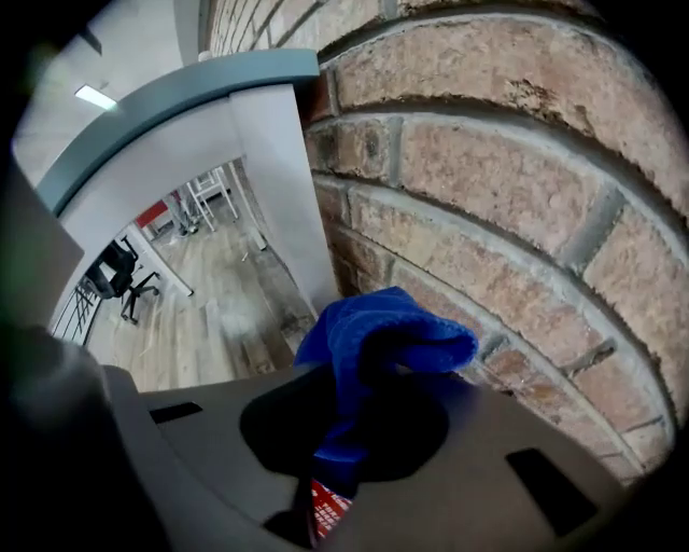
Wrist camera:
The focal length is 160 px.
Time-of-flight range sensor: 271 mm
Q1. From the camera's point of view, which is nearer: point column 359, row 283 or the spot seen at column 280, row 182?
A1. spot seen at column 280, row 182

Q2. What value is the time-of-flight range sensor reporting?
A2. The time-of-flight range sensor reports 271 mm.

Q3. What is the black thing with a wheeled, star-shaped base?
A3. An office chair

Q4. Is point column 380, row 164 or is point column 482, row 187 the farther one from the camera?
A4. point column 380, row 164

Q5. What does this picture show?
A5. A fisheye view from a gripper holding a blue cloth beside a brick wall, with a white table and an office chair on a wood-look floor.

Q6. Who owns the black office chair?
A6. Can't tell from the photo

